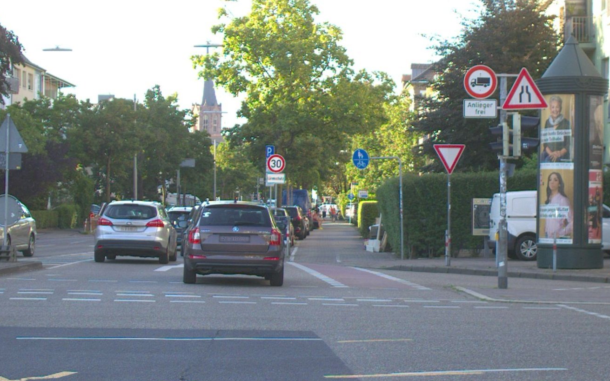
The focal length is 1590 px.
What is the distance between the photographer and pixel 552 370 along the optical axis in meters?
12.9

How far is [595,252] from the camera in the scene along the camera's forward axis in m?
36.6

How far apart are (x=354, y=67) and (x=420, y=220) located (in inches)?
855

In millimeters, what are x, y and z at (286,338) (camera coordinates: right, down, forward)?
(-186, 1475, 15990)

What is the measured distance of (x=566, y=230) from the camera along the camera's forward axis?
36909 millimetres

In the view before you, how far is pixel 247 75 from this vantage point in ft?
210

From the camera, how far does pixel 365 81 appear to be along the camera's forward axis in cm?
6692

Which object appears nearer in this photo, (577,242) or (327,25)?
(577,242)

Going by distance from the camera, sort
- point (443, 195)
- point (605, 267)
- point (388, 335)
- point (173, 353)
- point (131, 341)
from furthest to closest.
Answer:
1. point (443, 195)
2. point (605, 267)
3. point (388, 335)
4. point (131, 341)
5. point (173, 353)

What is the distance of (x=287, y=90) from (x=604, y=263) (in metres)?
31.4

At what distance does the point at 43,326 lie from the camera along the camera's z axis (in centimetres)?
1678

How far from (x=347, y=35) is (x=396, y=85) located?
4471mm

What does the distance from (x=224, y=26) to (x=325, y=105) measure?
5.87 meters

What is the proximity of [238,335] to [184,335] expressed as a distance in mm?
543

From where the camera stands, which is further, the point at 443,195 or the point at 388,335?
the point at 443,195

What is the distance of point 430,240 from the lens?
150 feet

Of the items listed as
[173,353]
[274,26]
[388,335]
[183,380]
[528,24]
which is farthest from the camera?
[274,26]

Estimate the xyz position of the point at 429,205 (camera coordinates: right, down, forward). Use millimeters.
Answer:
(3549, 439, 45632)

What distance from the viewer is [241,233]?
26.4 meters

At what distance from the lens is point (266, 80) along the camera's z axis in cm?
7075

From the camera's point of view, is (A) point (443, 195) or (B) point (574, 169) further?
(A) point (443, 195)

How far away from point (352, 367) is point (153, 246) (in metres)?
24.1

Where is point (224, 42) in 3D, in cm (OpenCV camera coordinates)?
(-337, -617, 6665)
